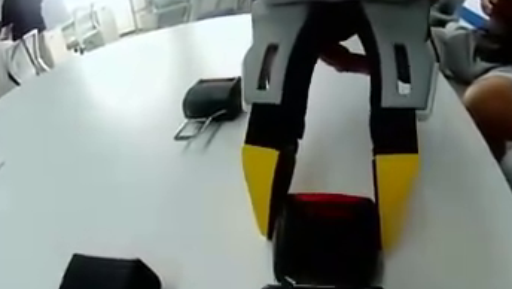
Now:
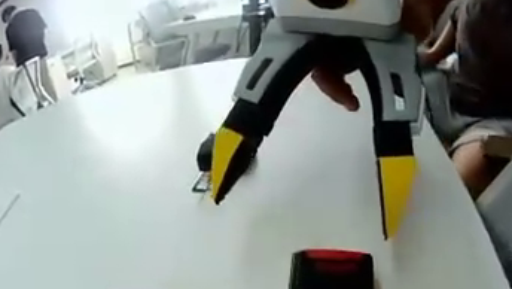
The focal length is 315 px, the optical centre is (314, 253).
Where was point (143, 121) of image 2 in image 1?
[134, 77]
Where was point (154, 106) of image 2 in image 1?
[146, 62]
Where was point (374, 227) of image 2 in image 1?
hidden
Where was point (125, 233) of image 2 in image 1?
[103, 188]
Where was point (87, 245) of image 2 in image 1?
[63, 204]
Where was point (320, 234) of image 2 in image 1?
[317, 183]
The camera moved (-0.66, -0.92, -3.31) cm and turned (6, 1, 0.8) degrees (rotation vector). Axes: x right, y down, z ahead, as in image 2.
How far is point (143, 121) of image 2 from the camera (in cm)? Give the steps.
Same point in image 1: (134, 77)
Lens distortion: too large to triangulate
Depth by eye ≈ 38.3 cm
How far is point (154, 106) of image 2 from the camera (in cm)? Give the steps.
Same point in image 1: (146, 62)
Lens distortion: too large to triangulate
Depth by eye ≈ 41.9 cm
